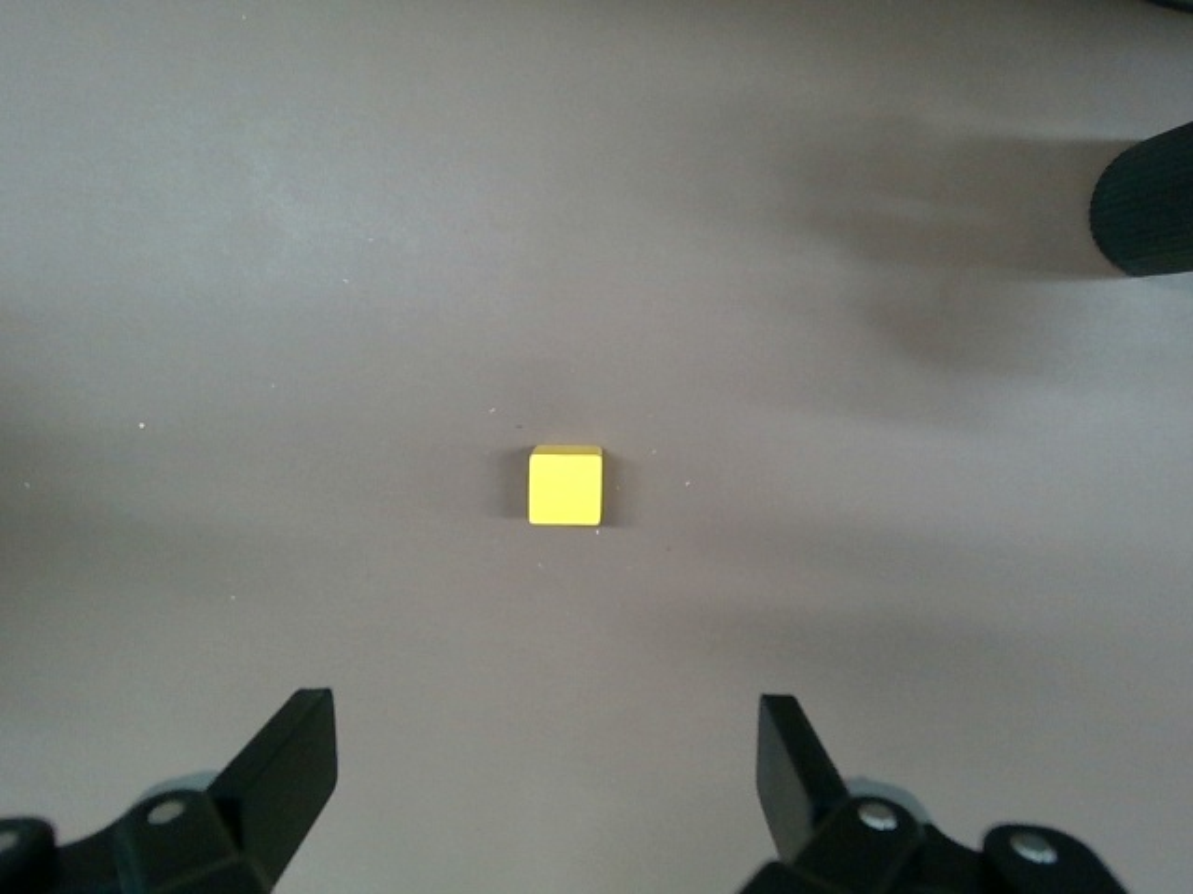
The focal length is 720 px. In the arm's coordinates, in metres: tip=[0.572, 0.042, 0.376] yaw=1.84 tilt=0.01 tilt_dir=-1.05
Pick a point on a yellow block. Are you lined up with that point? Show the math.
Yellow block: pixel (565, 470)
Spot straight below the gripper: (585, 477)
Gap right in the image ~ -0.014 m
Gap up in the image ~ 0.005 m
Image right, in the arm's axes = (cos(yaw), sin(yaw)) = (cos(1.84), sin(1.84)) = (-0.266, 0.964)
Image up, in the arm's axes = (-sin(yaw), cos(yaw)) = (-0.964, -0.266)
Move = gap right * image right + gap up * image up = -0.014 * (-0.266, 0.964) + 0.005 * (-0.964, -0.266) = (-0.001, -0.015) m
Goal = tip + move = (0.572, 0.042) + (-0.001, -0.015) = (0.571, 0.027) m
Distance to move = sqrt((-0.001)**2 + (-0.015)**2) = 0.015 m
Lined up (within 0.02 m)? 0.015 < 0.02, so yes
